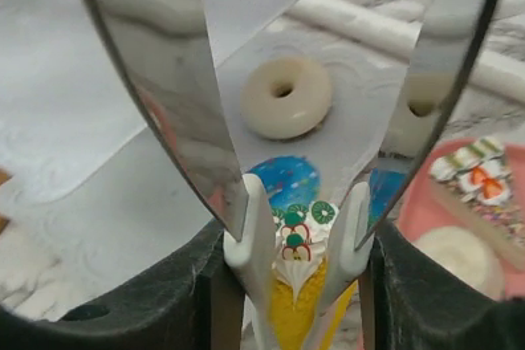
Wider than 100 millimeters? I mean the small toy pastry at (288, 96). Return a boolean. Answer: False
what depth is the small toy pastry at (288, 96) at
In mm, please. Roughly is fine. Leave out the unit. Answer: 374
